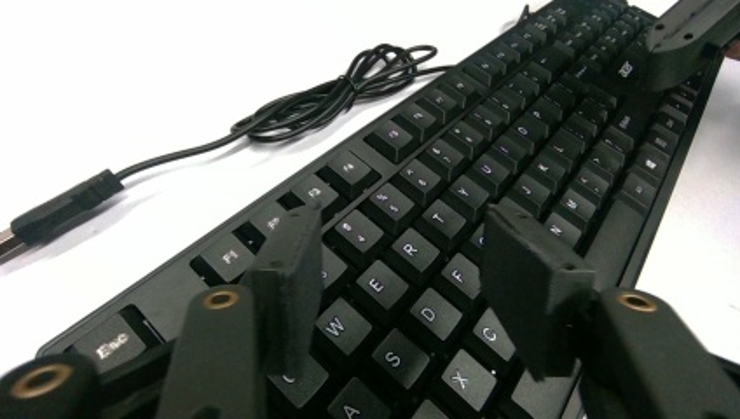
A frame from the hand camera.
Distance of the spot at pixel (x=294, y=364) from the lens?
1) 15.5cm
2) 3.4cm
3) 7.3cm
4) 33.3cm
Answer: 3
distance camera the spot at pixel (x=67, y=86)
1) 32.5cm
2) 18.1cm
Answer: 2
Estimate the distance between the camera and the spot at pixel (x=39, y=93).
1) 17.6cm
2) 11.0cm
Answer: 1
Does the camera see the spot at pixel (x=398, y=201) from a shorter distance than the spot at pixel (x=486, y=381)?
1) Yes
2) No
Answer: 2
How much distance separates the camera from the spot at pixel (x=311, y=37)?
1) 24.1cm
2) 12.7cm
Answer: 1
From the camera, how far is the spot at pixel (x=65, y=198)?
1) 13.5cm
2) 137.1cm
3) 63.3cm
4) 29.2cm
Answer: 1
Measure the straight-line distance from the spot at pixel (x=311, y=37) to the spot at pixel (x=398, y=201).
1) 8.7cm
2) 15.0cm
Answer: 2
